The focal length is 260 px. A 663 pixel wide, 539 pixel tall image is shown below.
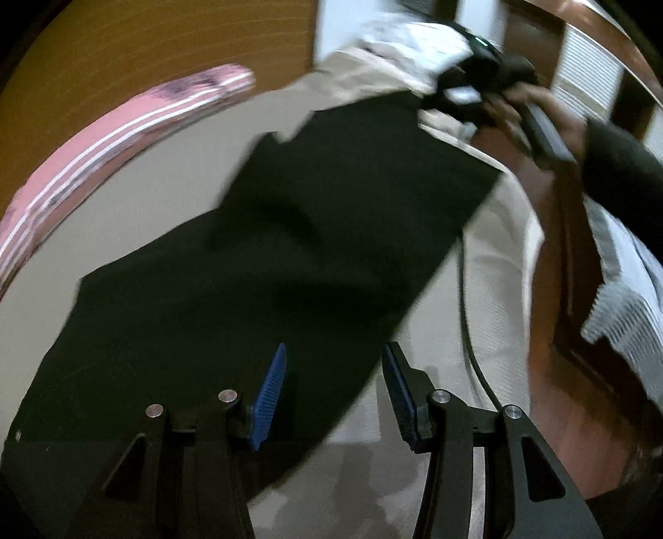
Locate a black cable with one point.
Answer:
(465, 333)

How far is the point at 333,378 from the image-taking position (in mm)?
161

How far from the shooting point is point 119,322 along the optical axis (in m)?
0.164

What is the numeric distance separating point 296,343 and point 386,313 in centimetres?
7.0

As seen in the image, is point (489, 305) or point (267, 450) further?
point (489, 305)

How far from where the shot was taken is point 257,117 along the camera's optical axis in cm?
40.2

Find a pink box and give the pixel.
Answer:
(116, 137)

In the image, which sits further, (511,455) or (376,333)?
(376,333)

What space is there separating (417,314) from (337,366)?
76mm

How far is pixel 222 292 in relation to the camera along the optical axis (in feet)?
0.622

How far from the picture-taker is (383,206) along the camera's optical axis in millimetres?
243

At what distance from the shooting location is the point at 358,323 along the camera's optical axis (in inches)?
7.17

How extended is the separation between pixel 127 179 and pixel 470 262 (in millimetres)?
497

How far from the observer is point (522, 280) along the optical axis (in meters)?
0.218

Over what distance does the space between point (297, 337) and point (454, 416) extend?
12.5 cm

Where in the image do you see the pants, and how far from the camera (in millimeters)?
[290, 257], 205 millimeters

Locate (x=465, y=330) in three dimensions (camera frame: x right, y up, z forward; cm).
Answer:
(11.0, -3.7, 18.6)

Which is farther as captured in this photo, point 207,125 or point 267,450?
point 207,125

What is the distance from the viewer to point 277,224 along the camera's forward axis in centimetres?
22.5

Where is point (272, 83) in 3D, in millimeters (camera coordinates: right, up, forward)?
(-184, 653, 631)
